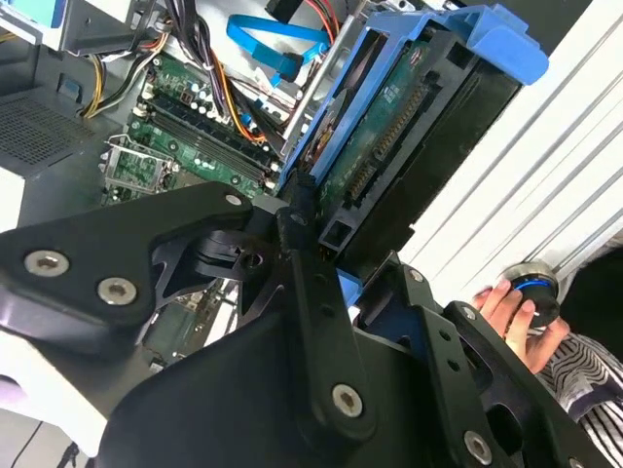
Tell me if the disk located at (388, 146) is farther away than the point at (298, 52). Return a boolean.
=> false
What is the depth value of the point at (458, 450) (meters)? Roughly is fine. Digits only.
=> 0.07
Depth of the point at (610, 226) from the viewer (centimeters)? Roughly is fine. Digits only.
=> 44
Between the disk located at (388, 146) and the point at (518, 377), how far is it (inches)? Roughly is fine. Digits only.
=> 3
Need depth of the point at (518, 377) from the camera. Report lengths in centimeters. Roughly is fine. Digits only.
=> 10
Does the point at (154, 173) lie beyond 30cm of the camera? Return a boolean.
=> true
